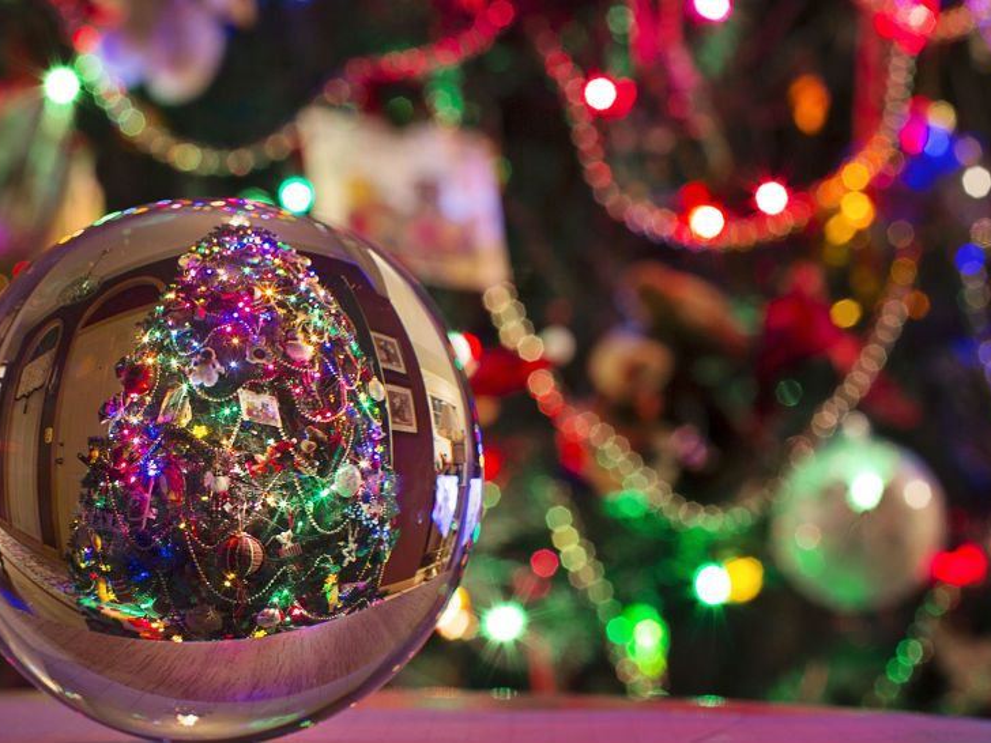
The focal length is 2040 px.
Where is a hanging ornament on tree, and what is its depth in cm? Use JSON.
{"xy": [859, 524], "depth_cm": 77.0}
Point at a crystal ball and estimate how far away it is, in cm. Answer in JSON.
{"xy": [208, 470], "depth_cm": 30.6}
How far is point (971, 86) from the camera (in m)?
0.937
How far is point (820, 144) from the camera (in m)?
0.903
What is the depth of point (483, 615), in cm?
81.7
